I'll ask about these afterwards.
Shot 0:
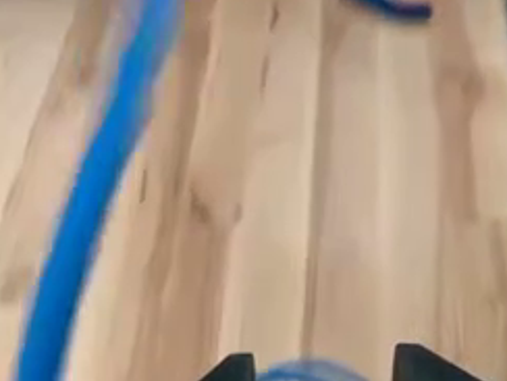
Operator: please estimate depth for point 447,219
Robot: Point 447,219 is at a depth of 40.9 cm.
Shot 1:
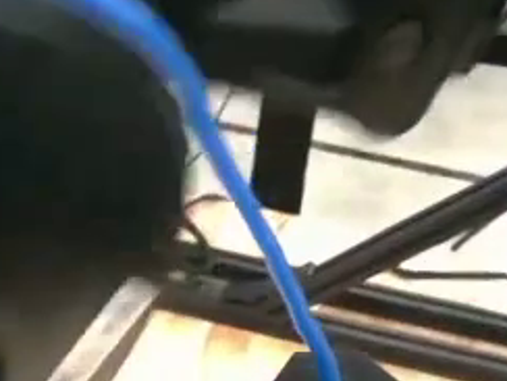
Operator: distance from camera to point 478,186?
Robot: From where the picture was taken, point 478,186 is about 43.3 cm away.
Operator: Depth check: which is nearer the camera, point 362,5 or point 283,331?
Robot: In this photo, of point 362,5 and point 283,331, the one closer to the camera is point 362,5.
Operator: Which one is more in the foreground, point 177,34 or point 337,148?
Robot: In the comparison between point 177,34 and point 337,148, the closer to the camera is point 177,34.
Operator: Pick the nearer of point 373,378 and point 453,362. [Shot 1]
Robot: For point 373,378 versus point 453,362, closer to the camera is point 373,378.
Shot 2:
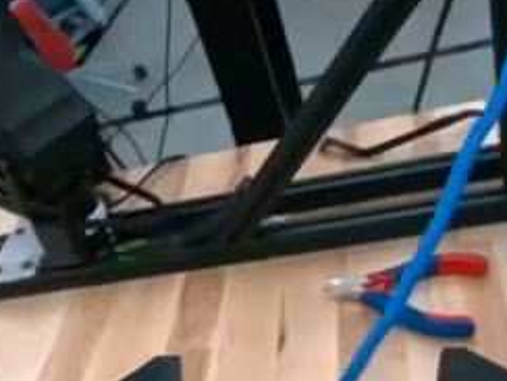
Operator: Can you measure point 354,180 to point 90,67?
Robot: The distance from point 354,180 to point 90,67 is 265.1 cm.
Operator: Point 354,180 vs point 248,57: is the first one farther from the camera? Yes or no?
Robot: no
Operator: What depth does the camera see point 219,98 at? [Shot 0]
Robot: The distance from the camera to point 219,98 is 50.8 cm.
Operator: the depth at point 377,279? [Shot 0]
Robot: Looking through the camera, point 377,279 is about 39.1 cm away.
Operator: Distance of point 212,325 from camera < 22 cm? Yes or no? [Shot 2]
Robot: no
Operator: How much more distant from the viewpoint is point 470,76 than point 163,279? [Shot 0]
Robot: Subtracting the depth of point 163,279 from that of point 470,76 gives 6.5 cm.
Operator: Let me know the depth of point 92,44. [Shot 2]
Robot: Point 92,44 appears at a camera distance of 321.5 cm.
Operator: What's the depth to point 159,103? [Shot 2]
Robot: The distance between the camera and point 159,103 comes out to 259.2 cm.
